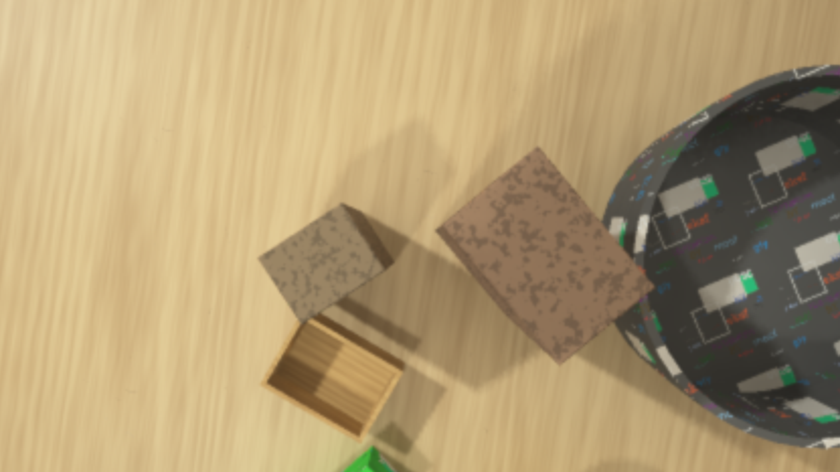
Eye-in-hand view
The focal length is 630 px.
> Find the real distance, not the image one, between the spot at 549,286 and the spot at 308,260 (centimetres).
Approximately 11.2cm.
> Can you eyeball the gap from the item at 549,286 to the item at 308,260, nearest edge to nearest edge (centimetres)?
Approximately 3.1cm.
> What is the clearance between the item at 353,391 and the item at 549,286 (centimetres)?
Approximately 6.5cm.
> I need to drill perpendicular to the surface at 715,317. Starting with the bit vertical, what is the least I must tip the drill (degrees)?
Approximately 0 deg.
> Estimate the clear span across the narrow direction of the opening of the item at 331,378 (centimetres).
Approximately 4.2cm.
